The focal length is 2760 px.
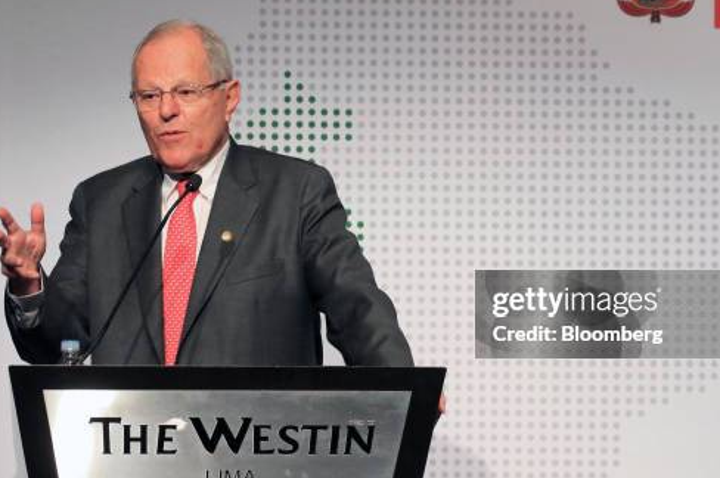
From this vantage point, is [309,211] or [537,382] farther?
[537,382]

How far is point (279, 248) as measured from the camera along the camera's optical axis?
632cm

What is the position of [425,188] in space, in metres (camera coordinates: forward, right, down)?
(8.37, 0.20, -0.15)

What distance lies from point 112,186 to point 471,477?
214 cm

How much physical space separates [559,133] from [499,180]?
238 millimetres

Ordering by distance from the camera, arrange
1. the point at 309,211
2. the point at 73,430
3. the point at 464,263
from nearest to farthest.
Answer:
the point at 73,430 < the point at 309,211 < the point at 464,263

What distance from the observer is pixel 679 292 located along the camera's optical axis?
846 cm

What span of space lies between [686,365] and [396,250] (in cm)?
97

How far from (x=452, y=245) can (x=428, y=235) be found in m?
0.08

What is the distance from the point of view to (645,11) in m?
8.44

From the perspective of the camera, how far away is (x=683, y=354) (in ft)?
27.8

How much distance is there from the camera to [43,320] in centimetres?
594

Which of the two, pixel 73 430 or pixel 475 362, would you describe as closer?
pixel 73 430

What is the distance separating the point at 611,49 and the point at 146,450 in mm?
4176

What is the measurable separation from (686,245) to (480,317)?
0.68m

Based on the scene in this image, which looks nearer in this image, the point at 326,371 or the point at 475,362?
the point at 326,371

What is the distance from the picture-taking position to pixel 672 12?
845cm

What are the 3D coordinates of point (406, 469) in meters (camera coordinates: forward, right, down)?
(4.62, 0.08, 0.39)

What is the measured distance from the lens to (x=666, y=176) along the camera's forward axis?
27.7 feet

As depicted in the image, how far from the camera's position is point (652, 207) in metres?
8.44

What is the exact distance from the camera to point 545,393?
8.43 meters

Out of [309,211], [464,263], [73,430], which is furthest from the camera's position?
[464,263]

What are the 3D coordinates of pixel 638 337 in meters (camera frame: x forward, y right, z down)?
(8.45, 0.85, 0.30)
